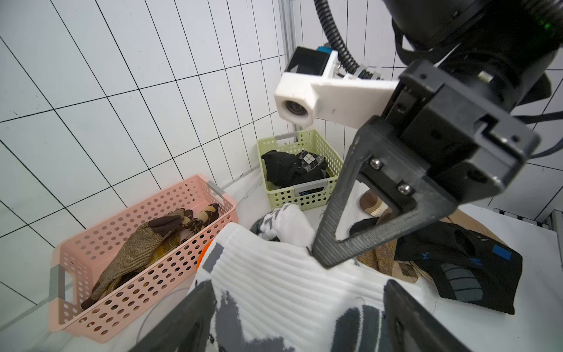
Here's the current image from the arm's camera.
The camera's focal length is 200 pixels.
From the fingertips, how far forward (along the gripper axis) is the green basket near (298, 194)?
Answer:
34.0 cm
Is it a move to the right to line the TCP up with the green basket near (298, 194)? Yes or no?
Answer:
yes
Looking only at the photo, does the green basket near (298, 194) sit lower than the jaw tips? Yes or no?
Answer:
no
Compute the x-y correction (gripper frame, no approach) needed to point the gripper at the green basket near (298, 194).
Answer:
right: 1.8 cm; down: 16.2 cm
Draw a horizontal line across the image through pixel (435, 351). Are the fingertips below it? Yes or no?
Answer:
no
